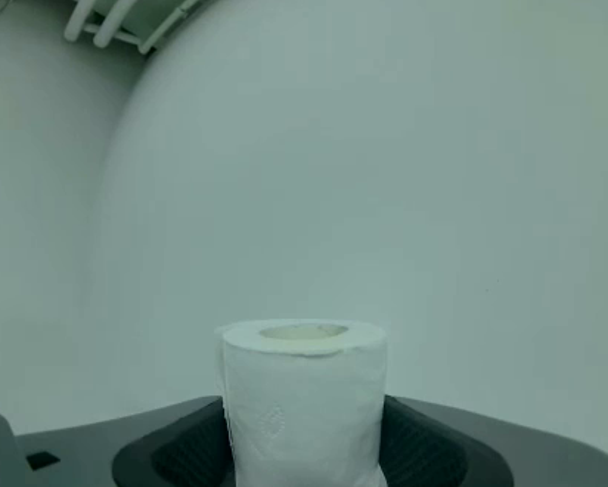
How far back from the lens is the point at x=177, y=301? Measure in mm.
264 mm

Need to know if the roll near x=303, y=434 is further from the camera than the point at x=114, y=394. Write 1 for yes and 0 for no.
0

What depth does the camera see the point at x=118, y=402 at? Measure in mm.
271 mm

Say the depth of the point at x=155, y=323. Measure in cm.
27.3 cm

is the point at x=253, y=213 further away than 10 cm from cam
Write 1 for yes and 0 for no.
1

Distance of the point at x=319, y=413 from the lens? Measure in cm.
5.6 cm

